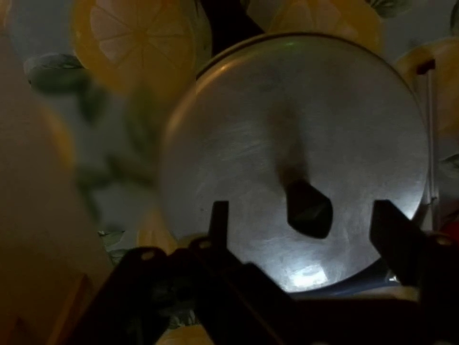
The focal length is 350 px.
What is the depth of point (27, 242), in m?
1.12
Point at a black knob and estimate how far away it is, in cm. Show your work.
Position in the image: (310, 210)
Edge pixels: (287, 210), (331, 207)
Size in the image = sqrt((331 - 287)^2 + (210 - 207)^2) = 44 px
Real size: about 2.2 cm
Distance = focal length * real size / size in the image = 350 * 2.2 / 44 = 17.5 cm
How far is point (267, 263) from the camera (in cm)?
21.7
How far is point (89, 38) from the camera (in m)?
0.22
